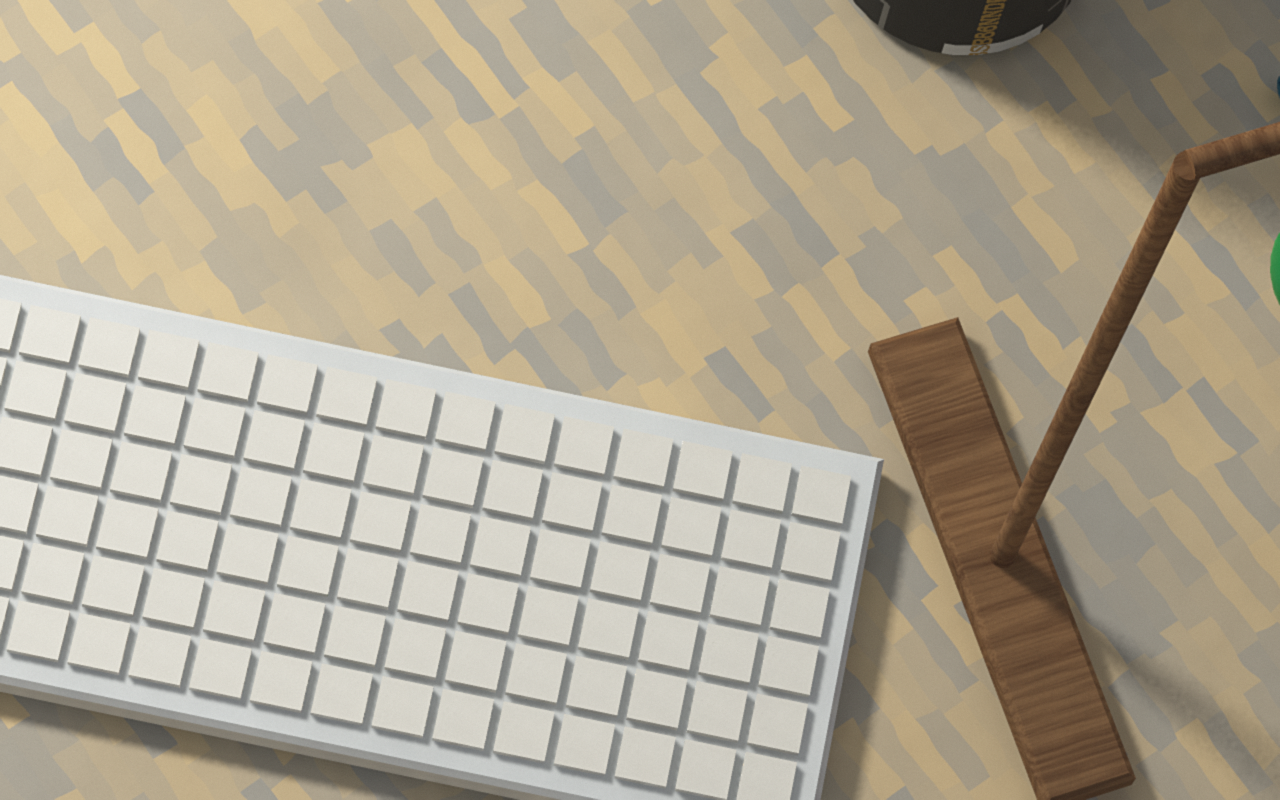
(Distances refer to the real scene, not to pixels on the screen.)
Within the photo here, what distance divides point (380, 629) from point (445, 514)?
0.139 ft

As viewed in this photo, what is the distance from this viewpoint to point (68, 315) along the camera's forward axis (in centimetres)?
150.0

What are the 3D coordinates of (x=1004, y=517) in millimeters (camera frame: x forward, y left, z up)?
(1506, -115, -37)

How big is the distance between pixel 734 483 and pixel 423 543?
0.328 ft

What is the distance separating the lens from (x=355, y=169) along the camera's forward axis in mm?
1542

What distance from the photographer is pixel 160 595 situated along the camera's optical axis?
57.94 inches

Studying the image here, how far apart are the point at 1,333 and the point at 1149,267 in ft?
1.354

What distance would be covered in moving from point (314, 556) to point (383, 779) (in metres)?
0.072

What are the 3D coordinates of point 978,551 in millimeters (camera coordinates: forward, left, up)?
(1501, -106, -48)

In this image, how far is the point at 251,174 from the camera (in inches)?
60.58

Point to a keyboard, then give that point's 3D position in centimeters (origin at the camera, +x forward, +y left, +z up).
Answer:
(415, 561), at (148.5, 7.0, -5.0)

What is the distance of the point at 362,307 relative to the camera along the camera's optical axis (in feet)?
5.007

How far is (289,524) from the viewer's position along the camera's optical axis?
1486 mm

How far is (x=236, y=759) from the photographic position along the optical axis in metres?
1.474

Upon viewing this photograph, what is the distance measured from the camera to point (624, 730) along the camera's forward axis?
1468 millimetres
